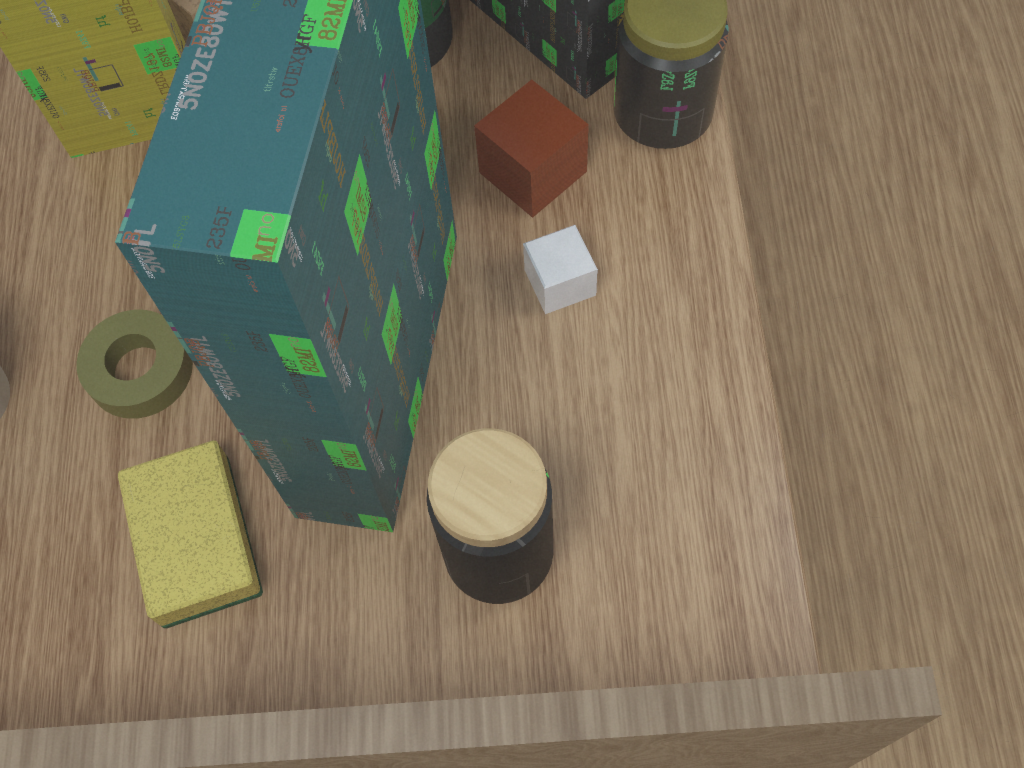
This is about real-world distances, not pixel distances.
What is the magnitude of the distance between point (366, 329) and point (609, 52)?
1.105ft

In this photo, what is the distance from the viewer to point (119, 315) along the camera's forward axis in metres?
0.733

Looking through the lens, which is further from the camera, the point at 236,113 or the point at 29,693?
the point at 29,693

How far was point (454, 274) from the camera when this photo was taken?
75.8 cm

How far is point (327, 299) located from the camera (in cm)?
47.8

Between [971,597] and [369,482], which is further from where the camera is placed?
[971,597]

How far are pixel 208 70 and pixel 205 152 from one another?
0.038 meters

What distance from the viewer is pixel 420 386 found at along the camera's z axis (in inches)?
27.96

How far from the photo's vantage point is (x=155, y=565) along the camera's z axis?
2.146 ft

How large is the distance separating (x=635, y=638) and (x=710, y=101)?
0.348 m

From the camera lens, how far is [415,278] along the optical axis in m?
0.651

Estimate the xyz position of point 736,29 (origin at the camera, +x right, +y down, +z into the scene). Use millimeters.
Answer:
(355, -561, 1854)

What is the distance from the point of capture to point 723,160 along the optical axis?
787mm

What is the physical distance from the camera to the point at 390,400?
24.72 inches

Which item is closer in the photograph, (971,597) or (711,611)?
(711,611)

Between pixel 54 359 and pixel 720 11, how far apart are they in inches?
18.39

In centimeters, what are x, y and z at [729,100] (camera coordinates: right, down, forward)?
(33.3, -43.4, 179.7)
